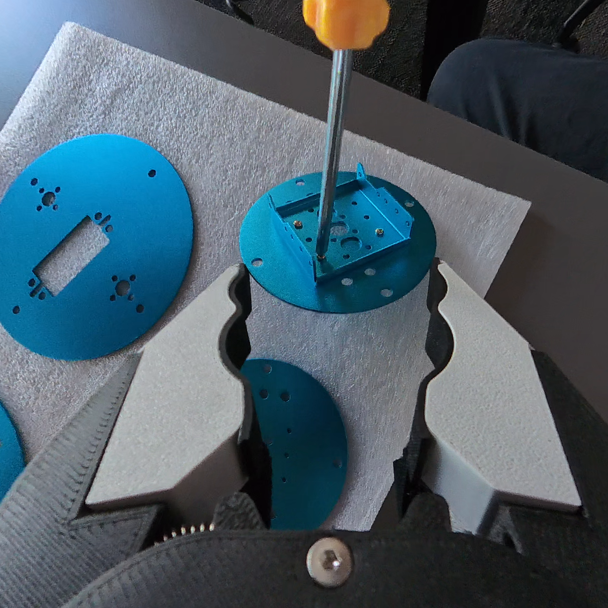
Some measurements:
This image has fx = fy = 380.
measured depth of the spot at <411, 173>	173 millimetres.
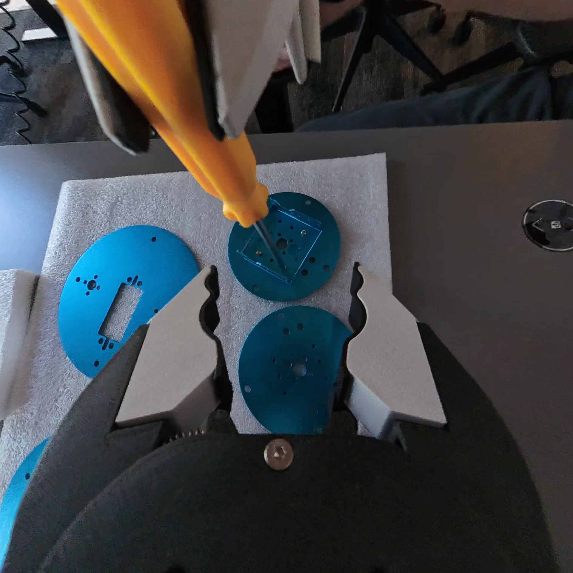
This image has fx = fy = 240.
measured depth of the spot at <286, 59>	119 millimetres.
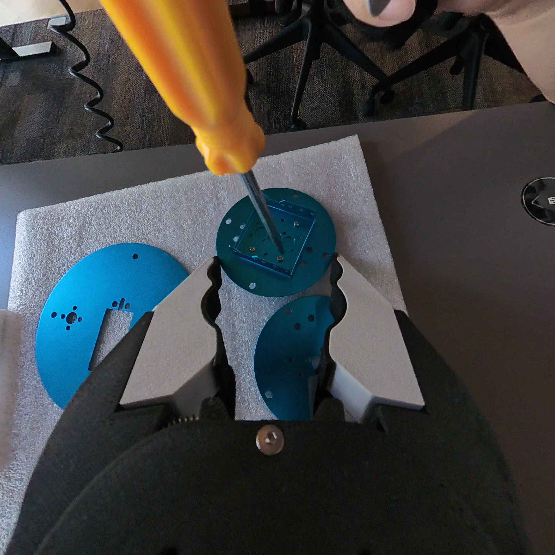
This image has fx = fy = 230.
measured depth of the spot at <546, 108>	162 millimetres.
